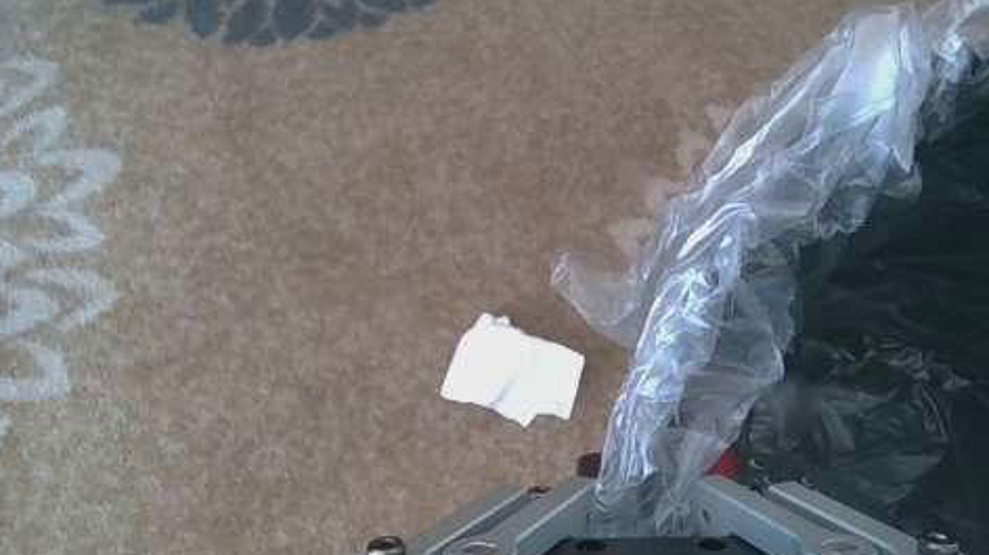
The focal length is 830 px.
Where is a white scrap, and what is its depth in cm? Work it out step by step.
Position in the image: (512, 371)
Endpoints: (456, 351), (574, 393)
Span in pixels = √((574 − 456)² + (393 − 351)²) = 125 px
Physical span ≈ 7.7 cm
Depth = focal length × physical span ÷ span in pixels = 830 × 7.7 ÷ 125 = 51.1 cm
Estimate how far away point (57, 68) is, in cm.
57.2
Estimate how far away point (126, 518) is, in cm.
44.0
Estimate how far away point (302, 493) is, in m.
0.46
